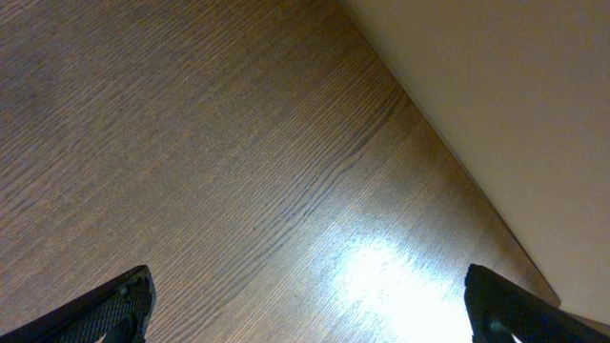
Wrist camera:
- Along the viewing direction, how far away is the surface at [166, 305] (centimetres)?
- 26.1 centimetres
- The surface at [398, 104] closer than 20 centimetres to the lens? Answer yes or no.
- no
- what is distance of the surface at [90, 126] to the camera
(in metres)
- 0.244 metres
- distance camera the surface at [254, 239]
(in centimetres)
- 28.9 centimetres
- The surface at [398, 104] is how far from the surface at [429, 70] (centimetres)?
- 5.1 centimetres
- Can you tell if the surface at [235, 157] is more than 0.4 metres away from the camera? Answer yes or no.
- no
